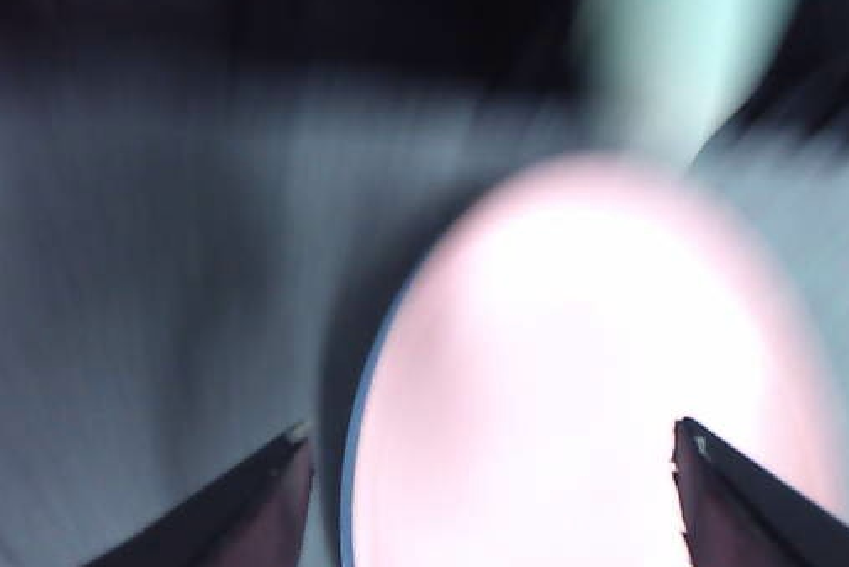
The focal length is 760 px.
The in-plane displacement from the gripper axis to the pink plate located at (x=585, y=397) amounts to 0.031 m to the right and 0.069 m down.
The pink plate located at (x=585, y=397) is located 0.152 m from the end effector's fingertips.
